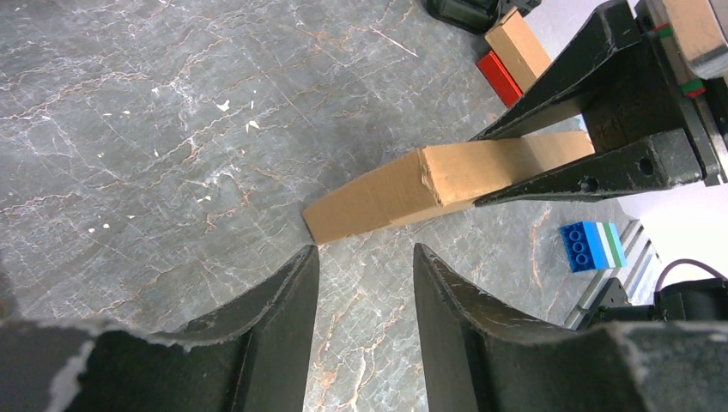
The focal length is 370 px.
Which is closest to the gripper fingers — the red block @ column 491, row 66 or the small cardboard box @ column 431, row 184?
small cardboard box
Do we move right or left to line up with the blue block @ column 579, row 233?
right
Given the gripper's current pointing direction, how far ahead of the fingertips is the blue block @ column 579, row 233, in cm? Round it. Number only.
20
